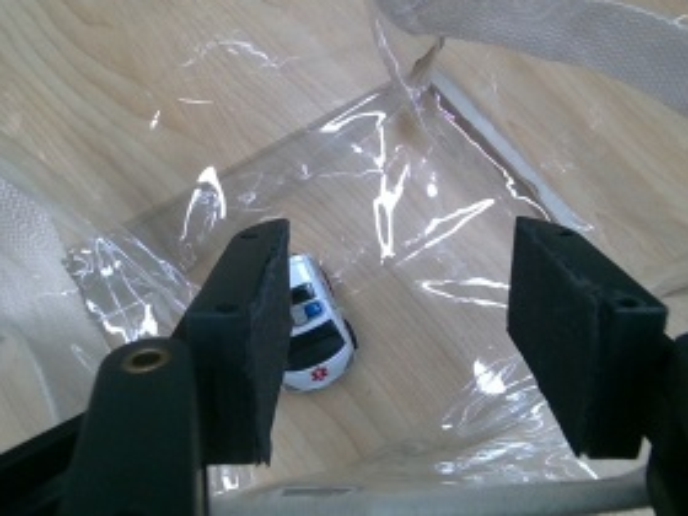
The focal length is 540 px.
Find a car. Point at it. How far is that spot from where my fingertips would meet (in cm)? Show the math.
Where the fingertips would meet: at (400, 252), depth ~ 11.2 cm
Car: at (313, 325), depth ~ 23.2 cm
Forward = object depth - fingertip depth = 23.2 - 11.2 = 12.0 cm
Right of the fingertips ~ -2.8 cm
Down from the fingertips ~ 3.9 cm
Total distance = sqrt(forward**2 + right**2 + down**2) = sqrt(12.0**2 + (-2.8)**2 + 3.9**2) = 12.9 cm
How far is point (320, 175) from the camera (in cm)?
30.4
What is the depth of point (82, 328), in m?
0.264
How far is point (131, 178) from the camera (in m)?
0.296
